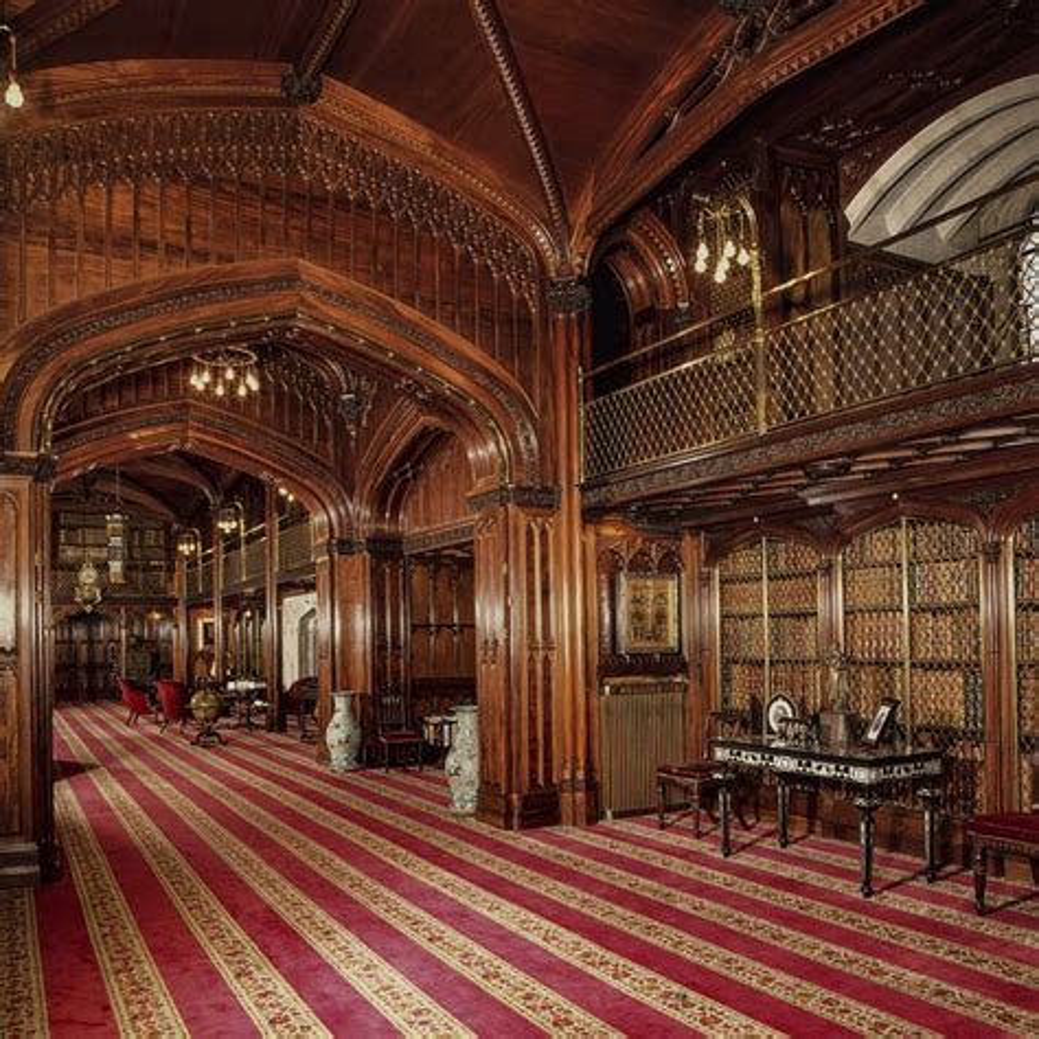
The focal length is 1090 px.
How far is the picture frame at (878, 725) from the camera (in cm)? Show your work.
Edge pixels: (893, 698), (869, 746)
True span ≈ 38.8 cm
Span in the image = sqrt((893 - 869)^2 + (746 - 698)^2) = 54 px
Depth = focal length * true span / span in the image = 1090 * 38.8 / 54 = 783.2 cm
